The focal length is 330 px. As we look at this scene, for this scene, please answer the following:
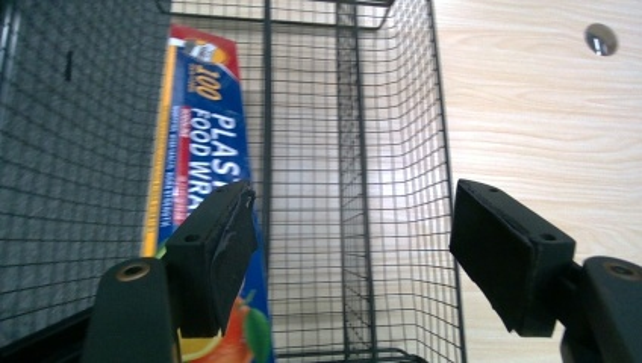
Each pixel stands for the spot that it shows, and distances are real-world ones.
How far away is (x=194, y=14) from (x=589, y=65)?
0.494m

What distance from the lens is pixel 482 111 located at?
38.9cm

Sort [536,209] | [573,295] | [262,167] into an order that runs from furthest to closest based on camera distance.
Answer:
[536,209], [262,167], [573,295]

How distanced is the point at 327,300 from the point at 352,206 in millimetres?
96

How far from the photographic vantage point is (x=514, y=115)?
1.293 feet

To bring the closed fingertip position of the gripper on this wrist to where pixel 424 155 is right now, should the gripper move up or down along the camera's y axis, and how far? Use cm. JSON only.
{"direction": "up", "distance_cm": 3.7}

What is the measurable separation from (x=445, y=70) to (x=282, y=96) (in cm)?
19.9

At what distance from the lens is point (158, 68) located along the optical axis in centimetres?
34.7

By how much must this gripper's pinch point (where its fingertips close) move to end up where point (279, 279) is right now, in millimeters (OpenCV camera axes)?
(-51, 88, 209)

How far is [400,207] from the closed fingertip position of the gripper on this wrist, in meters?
0.251

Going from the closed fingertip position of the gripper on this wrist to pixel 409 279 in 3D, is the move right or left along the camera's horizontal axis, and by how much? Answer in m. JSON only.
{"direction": "right", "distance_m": 0.082}

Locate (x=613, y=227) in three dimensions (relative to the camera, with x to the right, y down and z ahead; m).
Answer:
(0.345, 0.054, 0.384)

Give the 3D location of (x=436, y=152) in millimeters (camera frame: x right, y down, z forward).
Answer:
(130, -34, 369)

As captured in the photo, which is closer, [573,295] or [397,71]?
[573,295]

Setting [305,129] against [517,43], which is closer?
[305,129]

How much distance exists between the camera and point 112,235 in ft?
1.050

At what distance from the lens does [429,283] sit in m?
0.339

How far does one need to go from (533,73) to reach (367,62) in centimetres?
21.6

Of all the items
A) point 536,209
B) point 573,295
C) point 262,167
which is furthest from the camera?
point 536,209

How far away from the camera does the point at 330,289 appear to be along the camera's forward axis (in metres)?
0.329

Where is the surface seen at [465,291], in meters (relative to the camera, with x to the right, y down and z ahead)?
(0.152, 0.115, 0.345)

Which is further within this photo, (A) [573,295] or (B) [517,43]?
(B) [517,43]

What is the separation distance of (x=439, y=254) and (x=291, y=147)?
19.5 cm

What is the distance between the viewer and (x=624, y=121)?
41.6 centimetres

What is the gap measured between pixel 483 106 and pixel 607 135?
16.9 cm

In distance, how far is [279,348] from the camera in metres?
0.311

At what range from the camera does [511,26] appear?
1.371ft
